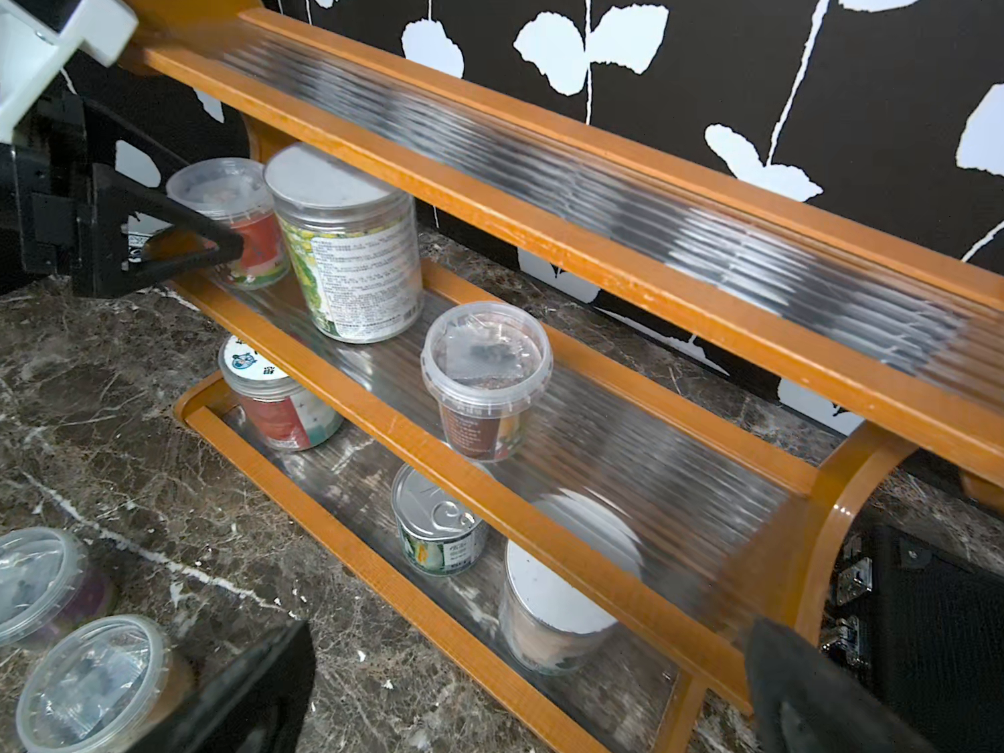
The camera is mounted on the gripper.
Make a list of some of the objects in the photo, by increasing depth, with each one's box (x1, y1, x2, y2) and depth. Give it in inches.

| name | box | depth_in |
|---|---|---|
| clear plastic container | [421, 302, 553, 461] | 9.3 |
| clear plastic container | [499, 491, 641, 675] | 9.9 |
| large tin can | [265, 143, 422, 343] | 10.2 |
| small tin can | [392, 465, 488, 576] | 12.5 |
| clear plastic container | [218, 335, 343, 451] | 15.1 |

